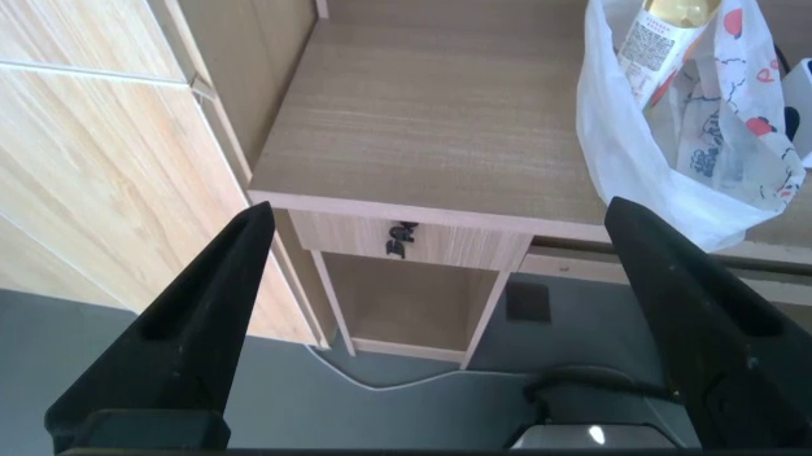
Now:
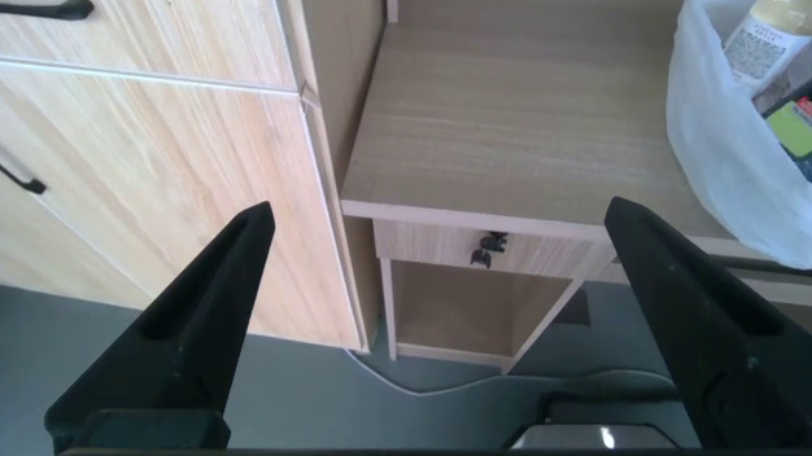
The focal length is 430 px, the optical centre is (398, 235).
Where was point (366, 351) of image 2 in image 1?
[326, 347]
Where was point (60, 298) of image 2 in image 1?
[24, 294]
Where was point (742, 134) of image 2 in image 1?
[624, 123]
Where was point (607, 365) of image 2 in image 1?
[565, 361]
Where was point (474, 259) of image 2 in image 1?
[388, 249]
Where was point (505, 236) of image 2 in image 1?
[414, 226]
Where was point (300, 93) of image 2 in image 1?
[190, 85]
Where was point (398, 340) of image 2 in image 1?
[353, 335]
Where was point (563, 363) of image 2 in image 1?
[521, 358]
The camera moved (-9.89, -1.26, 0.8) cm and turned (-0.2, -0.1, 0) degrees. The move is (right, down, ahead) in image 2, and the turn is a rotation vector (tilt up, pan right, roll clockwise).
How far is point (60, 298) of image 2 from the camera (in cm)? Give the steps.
Match in image 1: (24, 294)
Lens distortion: small
Without the rotation = (24, 294) rotated by (0.2, 0.1, 0) degrees = (25, 292)
Disparity in x = 25 - 60 = -35 px
Pixels from centre = 25 - 398 = -373 px
Depth = (focal length · move right - pixels from centre · move ahead) / disparity = (430 · (-9.89) - (-373) · 0.8) / (-35) = (-4252.7 - (-298.4)) / (-35) = -3954.3 / (-35) = 113.0 cm
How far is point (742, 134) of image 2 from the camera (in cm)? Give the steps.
Match in image 1: (624, 123)
Lens distortion: small
Without the rotation = (624, 123) rotated by (0.2, 0.1, 0) degrees = (625, 121)
Disparity in x = 625 - 742 = -117 px
Pixels from centre = 625 - 398 = 227 px
Depth = (focal length · move right - pixels from centre · move ahead) / disparity = (430 · (-9.89) - 227 · 0.8) / (-117) = (-4252.7 - 181.6) / (-117) = -4434.3 / (-117) = 37.9 cm
